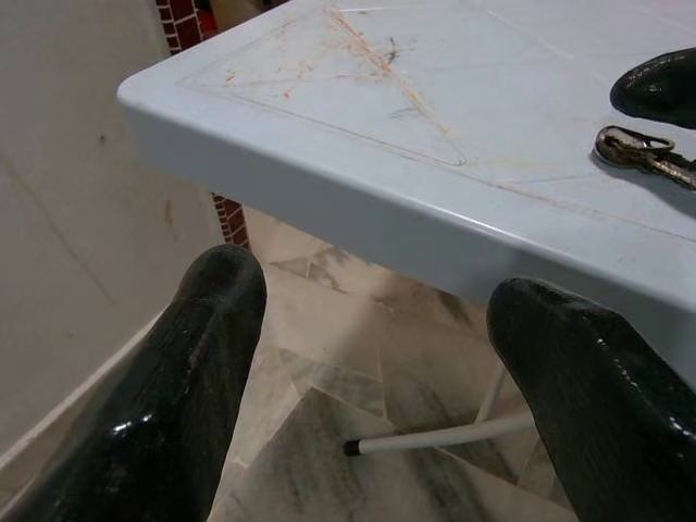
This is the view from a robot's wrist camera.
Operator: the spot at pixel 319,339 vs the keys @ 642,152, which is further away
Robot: The spot at pixel 319,339 is more distant.
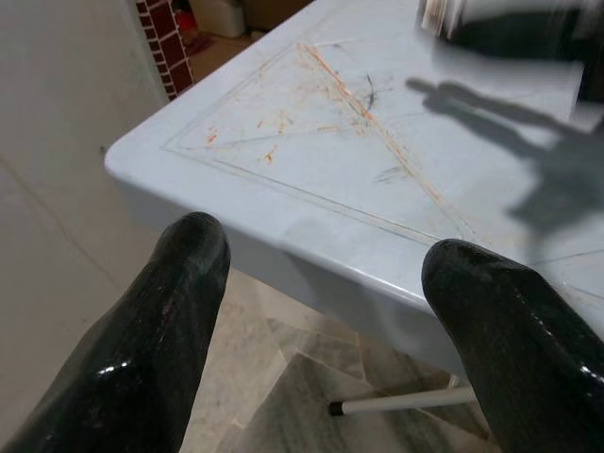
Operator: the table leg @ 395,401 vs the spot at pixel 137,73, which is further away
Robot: The table leg @ 395,401 is more distant.
